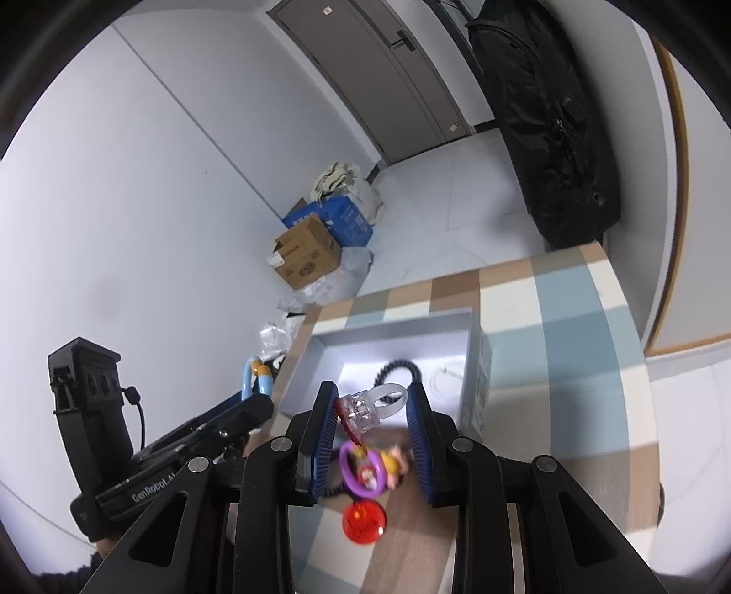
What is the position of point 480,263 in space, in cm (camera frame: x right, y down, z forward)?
(38.6, -19.3, 95.2)

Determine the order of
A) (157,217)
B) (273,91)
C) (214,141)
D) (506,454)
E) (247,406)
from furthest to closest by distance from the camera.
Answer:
(273,91), (214,141), (157,217), (506,454), (247,406)

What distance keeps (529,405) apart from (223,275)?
3.883 feet

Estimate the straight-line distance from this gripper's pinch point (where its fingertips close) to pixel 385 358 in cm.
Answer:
17.3

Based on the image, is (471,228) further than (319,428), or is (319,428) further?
(471,228)

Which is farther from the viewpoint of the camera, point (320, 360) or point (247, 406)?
point (320, 360)

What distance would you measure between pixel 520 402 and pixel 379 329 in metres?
0.143

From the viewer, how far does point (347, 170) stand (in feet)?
4.668

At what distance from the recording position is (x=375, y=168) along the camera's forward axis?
2351 mm

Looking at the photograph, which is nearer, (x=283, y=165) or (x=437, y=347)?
(x=437, y=347)

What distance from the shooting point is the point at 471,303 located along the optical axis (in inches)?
11.67

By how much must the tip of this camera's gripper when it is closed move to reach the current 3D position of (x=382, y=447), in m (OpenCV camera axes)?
(0.007, 0.079, 0.102)

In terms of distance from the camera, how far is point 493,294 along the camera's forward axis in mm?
286

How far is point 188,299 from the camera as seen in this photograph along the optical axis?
921 millimetres

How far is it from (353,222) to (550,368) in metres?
1.350

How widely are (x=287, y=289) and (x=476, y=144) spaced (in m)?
1.706

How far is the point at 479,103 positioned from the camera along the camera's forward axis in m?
1.670

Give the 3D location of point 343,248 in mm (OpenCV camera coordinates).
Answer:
(-143, -334, 1341)

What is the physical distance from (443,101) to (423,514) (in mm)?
2537

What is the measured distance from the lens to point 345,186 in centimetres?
139.3

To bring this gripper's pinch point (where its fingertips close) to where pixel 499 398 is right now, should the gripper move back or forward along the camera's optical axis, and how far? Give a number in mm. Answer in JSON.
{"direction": "forward", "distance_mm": 82}

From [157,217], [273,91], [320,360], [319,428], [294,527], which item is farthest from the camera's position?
[273,91]

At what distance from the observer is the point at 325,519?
0.700 ft

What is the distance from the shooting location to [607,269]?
0.686ft

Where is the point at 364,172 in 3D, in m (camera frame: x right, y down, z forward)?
(-0.075, -1.236, 2.178)

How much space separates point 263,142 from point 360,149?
3.817 ft

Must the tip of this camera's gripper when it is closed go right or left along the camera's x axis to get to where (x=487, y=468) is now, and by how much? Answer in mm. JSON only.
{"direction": "right", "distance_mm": 29}
